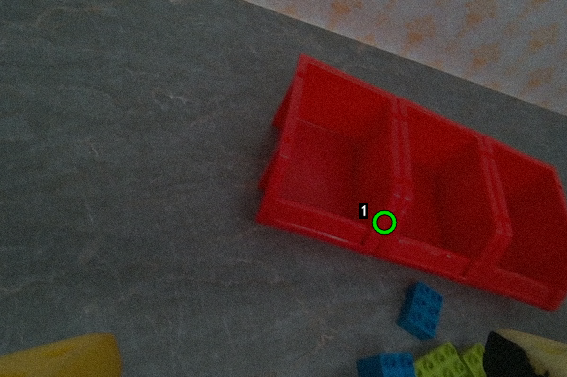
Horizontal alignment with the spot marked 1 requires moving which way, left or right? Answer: right
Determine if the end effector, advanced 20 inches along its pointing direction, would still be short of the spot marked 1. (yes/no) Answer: No.
